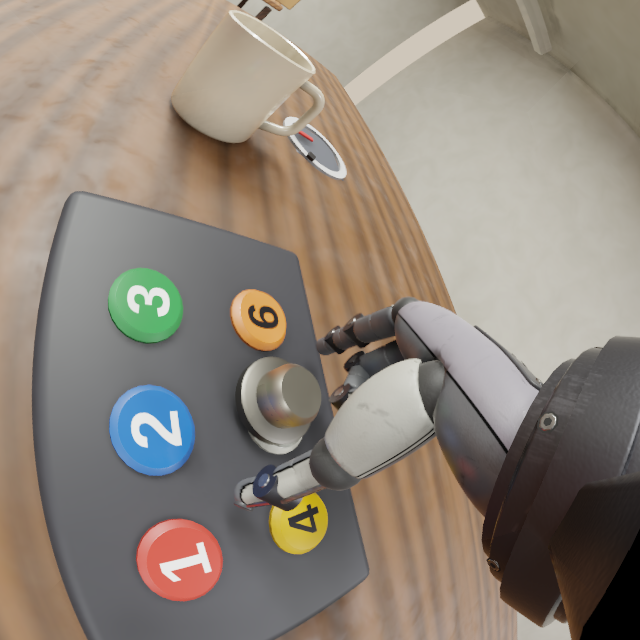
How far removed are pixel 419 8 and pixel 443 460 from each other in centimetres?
580.5

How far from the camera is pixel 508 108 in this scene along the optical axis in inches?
111.72

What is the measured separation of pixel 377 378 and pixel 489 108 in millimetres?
4719

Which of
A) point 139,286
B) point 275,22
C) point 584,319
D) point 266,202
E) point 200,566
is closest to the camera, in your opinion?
point 200,566

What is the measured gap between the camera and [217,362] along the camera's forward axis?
15.2cm

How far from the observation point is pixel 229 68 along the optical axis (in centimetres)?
17.5

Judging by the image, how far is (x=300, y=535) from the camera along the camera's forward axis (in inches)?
5.27

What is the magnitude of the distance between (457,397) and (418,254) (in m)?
0.499

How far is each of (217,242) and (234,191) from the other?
7.2 cm

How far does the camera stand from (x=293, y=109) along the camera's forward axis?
1.337ft

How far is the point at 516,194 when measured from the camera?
111.96 inches

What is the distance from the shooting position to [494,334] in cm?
296.3

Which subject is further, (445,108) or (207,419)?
(445,108)

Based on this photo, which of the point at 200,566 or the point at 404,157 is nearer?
the point at 200,566

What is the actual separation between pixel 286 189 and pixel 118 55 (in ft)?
0.797

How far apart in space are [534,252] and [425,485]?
341.1 cm

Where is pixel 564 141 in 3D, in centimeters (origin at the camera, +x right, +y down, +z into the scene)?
(288.7, -210.8, 236.5)

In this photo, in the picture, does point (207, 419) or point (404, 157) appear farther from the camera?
point (404, 157)

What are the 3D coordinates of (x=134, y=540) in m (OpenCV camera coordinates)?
(-0.075, 0.089, 0.085)

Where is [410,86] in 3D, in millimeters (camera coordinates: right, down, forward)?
(1509, -3893, 3929)

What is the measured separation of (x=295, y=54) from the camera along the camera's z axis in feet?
0.739

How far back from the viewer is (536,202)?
267.6 cm

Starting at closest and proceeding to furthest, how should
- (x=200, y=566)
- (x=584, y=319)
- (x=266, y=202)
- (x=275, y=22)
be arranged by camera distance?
(x=200, y=566) < (x=266, y=202) < (x=584, y=319) < (x=275, y=22)
